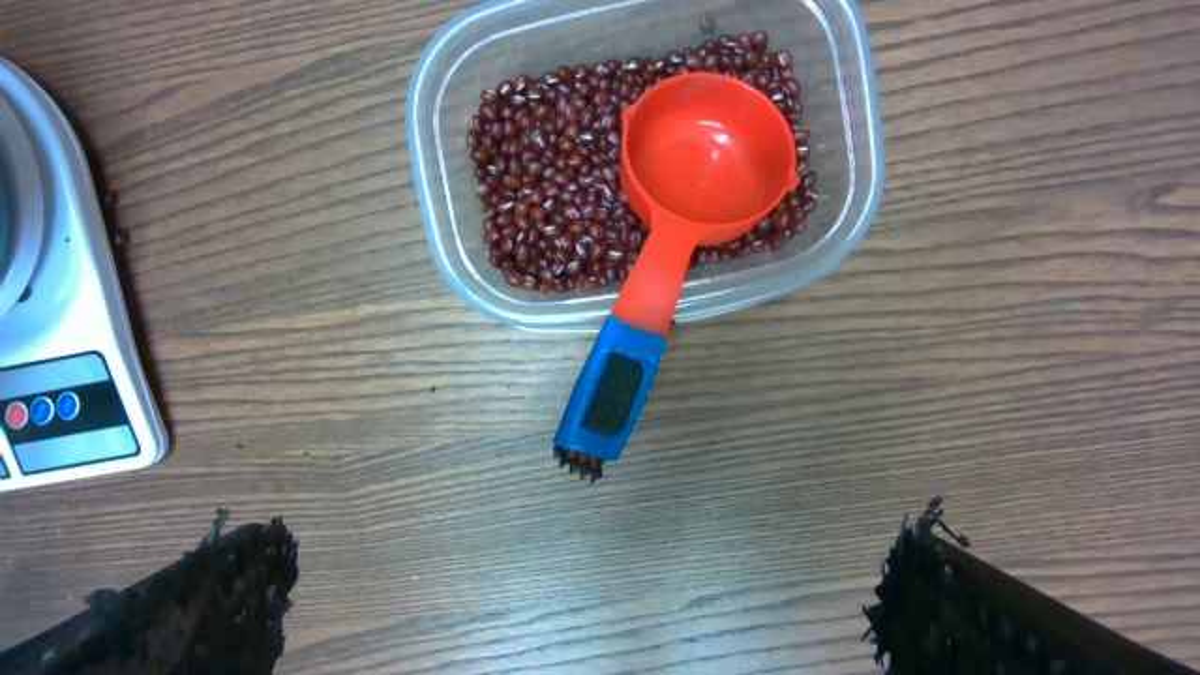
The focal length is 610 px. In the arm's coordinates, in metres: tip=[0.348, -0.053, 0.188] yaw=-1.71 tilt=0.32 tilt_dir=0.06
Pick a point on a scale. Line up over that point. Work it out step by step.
Scale: at (81, 422)
Spot straight below the gripper: (617, 402)
Error right in the picture ≈ -0.269 m
Error up in the picture ≈ -0.036 m
Picture right, in the arm's axes = (cos(yaw), sin(yaw)) = (cos(-1.71), sin(-1.71)) = (-0.139, -0.990)
Picture up, in the arm's axes = (-sin(yaw), cos(yaw)) = (0.990, -0.139)
Move = error right · picture right + error up · picture up = -0.269 · (-0.139, -0.990) + (-0.036) · (0.990, -0.139) = (0.002, 0.271) m
New position = tip + move = (0.348, -0.053) + (0.002, 0.271) = (0.350, 0.218) m
Length of the move = √(0.002² + 0.271²) = 0.271 m
Lined up before the move (within 0.02 m)? 0.271 ≥ 0.02, so no
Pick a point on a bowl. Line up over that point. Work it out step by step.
Bowl: at (518, 36)
Spot straight below the gripper: (617, 402)
Error right in the picture ≈ -0.038 m
Error up in the picture ≈ 0.126 m
Picture right, in the arm's axes = (cos(yaw), sin(yaw)) = (cos(-1.71), sin(-1.71)) = (-0.139, -0.990)
Picture up, in the arm's axes = (-sin(yaw), cos(yaw)) = (0.990, -0.139)
Move = error right · picture right + error up · picture up = -0.038 · (-0.139, -0.990) + 0.126 · (0.990, -0.139) = (0.130, 0.020) m
New position = tip + move = (0.348, -0.053) + (0.130, 0.020) = (0.478, -0.033) m
Length of the move = √(0.130² + 0.020²) = 0.132 m
Lined up before the move (within 0.02 m)? 0.132 ≥ 0.02, so no
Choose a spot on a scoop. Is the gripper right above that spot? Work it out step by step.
Scoop: at (705, 141)
Spot straight below the gripper: (617, 402)
Error right in the picture ≈ 0.032 m
Error up in the picture ≈ 0.093 m
Picture right, in the arm's axes = (cos(yaw), sin(yaw)) = (cos(-1.71), sin(-1.71)) = (-0.139, -0.990)
Picture up, in the arm's axes = (-sin(yaw), cos(yaw)) = (0.990, -0.139)
Move = error right · picture right + error up · picture up = 0.032 · (-0.139, -0.990) + 0.093 · (0.990, -0.139) = (0.088, -0.045) m
New position = tip + move = (0.348, -0.053) + (0.088, -0.045) = (0.436, -0.098) m
Length of the move = √(0.088² + (-0.045)²) = 0.099 m
Lined up (within 0.02 m)? 0.099 ≥ 0.02, so no
